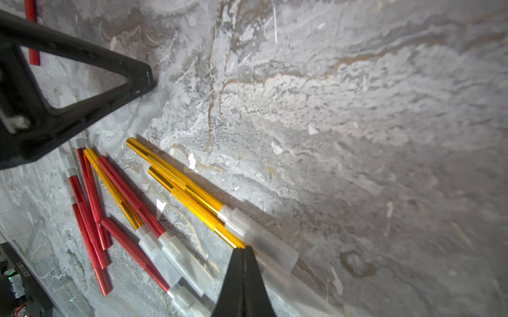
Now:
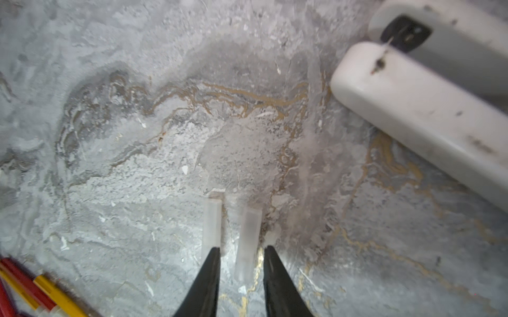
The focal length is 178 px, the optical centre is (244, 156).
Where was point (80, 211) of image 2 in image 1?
[232, 122]
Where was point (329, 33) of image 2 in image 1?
out of view
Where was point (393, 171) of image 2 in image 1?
out of view
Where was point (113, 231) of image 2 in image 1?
[290, 169]
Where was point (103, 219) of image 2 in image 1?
[275, 144]
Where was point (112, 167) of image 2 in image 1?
[331, 58]
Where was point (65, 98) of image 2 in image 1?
out of view
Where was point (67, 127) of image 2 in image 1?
out of view
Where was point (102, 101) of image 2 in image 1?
out of view
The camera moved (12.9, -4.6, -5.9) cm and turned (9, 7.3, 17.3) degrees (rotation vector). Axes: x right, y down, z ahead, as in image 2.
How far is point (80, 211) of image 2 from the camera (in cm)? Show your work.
In image 1: (232, 122)
Lens distortion: small
Without the rotation = (232, 122) rotated by (-9, -7.3, -17.3) degrees = (204, 158)
Parallax in x = 204 - 80 = 124 px
Pixels from centre = 204 - 244 = -40 px
Depth = (focal length * move right - pixels from centre * move ahead) / parallax = (178 * 12.9 - (-40) * (-5.9)) / 124 = (2296.2 - 236) / 124 = 2060.2 / 124 = 16.6 cm
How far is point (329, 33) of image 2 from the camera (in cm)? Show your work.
In image 1: out of view, so can't triangulate
Depth: about 9.8 cm
